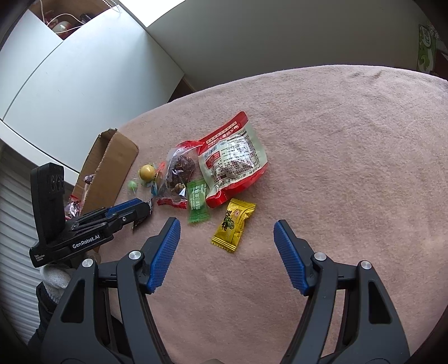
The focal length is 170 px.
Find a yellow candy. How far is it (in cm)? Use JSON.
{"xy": [234, 225], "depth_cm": 14.4}
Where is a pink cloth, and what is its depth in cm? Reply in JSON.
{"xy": [350, 168], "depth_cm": 12.0}
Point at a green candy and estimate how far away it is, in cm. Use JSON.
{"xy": [197, 204], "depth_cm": 17.8}
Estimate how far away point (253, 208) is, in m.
0.146
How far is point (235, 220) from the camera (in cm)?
14.5
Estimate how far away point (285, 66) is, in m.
0.567
